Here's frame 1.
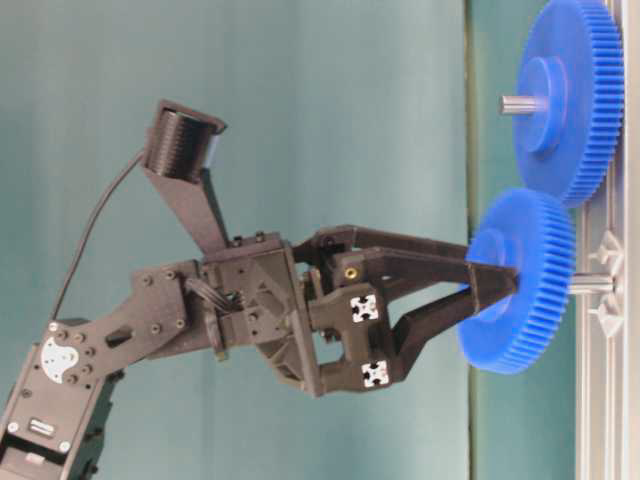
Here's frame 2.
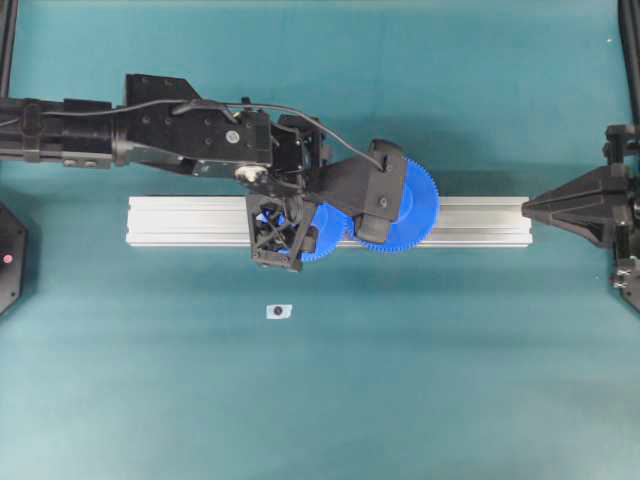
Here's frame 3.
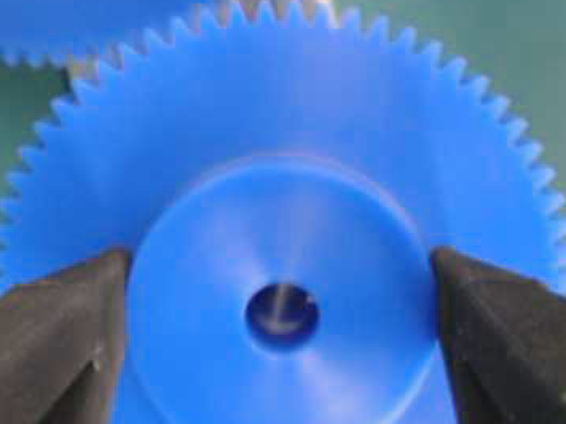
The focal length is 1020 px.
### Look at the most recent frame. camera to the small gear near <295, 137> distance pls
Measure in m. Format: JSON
{"answer_m": 0.167}

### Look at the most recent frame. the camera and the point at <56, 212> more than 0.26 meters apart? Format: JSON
{"answer": false}

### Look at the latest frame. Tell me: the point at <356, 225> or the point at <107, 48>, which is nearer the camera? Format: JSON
{"answer": "point at <356, 225>"}

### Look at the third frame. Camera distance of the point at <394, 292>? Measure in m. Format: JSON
{"answer_m": 0.156}

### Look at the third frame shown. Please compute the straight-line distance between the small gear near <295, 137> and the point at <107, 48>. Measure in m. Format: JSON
{"answer_m": 0.059}

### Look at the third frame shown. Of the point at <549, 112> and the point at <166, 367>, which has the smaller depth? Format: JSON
{"answer": "point at <166, 367>"}

